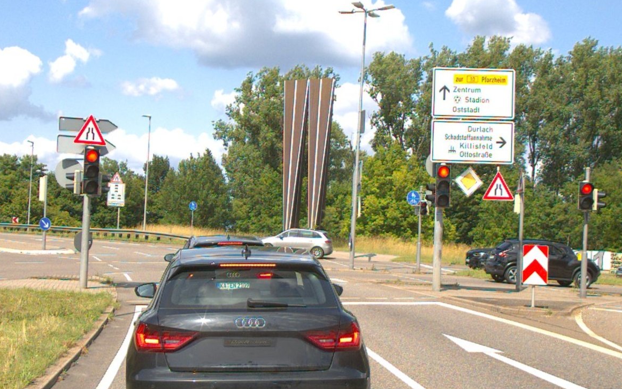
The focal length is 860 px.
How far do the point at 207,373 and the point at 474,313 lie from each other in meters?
11.7

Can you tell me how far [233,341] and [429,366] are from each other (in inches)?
188

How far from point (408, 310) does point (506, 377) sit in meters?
7.56

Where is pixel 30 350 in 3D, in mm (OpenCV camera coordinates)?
(-3177, 1680, 9540)

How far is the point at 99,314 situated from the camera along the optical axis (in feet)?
46.8

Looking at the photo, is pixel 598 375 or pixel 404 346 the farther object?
pixel 404 346

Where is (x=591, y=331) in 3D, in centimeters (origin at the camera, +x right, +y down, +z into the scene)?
(454, 212, 1424)

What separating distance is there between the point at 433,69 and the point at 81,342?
15.4m

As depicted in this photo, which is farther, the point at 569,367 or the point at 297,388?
the point at 569,367

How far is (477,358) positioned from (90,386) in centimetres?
495

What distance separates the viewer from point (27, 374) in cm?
808

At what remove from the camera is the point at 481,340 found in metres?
12.7

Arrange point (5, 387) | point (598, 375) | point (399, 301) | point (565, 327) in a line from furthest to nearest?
point (399, 301)
point (565, 327)
point (598, 375)
point (5, 387)

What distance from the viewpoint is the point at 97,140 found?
21833 mm

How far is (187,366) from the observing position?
5.60 meters

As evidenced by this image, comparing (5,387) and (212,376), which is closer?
(212,376)

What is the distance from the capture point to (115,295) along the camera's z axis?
19.0m

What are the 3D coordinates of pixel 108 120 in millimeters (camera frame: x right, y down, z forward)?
(-5233, -1837, 22153)

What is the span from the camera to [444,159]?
23934 mm

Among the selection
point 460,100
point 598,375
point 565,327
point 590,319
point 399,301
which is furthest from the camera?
point 460,100

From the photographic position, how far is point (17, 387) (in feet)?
24.7

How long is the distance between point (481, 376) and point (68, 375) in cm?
452

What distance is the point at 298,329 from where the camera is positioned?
221 inches
